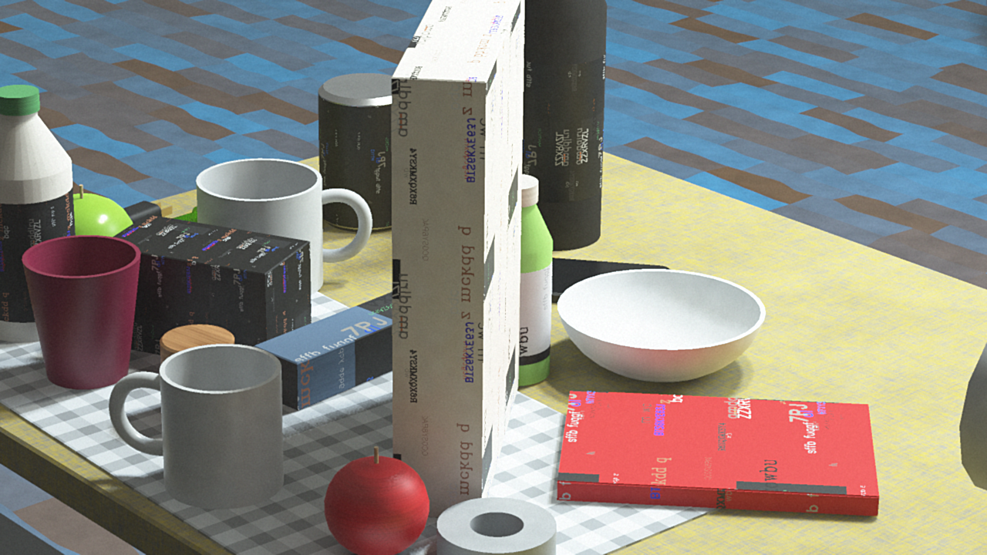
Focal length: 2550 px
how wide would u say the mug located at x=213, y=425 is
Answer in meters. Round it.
0.1 m.
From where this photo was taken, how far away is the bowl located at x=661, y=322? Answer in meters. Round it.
1.8 m.
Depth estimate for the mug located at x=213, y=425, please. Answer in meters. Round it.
1.5 m.
